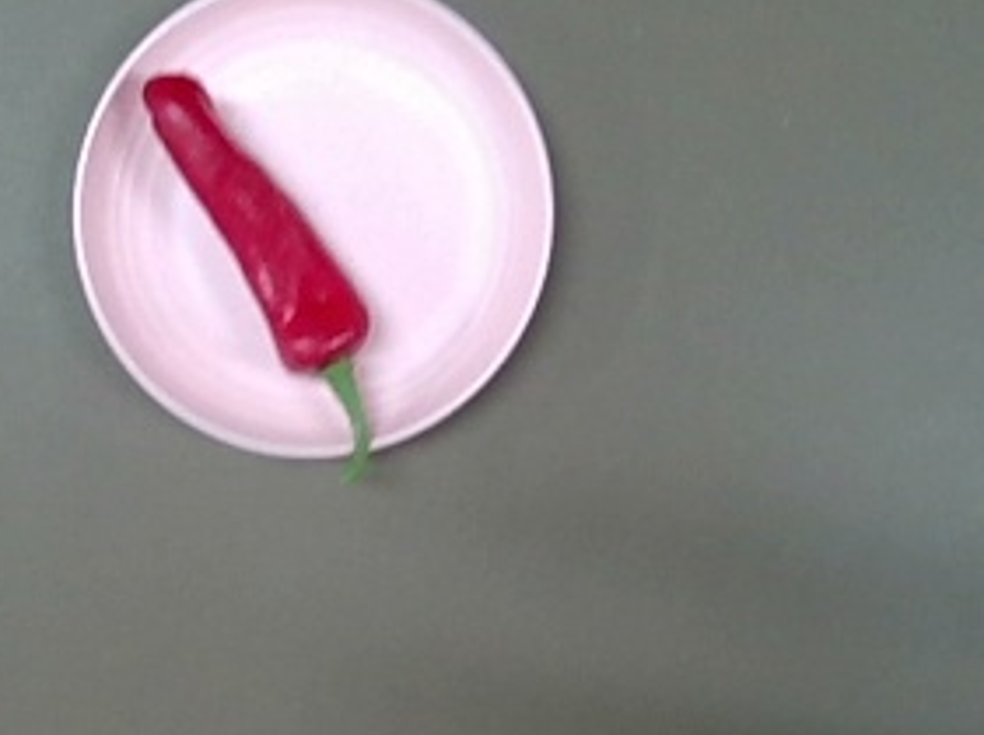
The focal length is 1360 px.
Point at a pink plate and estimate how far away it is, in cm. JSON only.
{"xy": [446, 138], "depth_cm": 57.3}
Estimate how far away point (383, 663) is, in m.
0.606
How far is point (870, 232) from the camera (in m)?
0.578
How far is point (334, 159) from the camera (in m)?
0.577
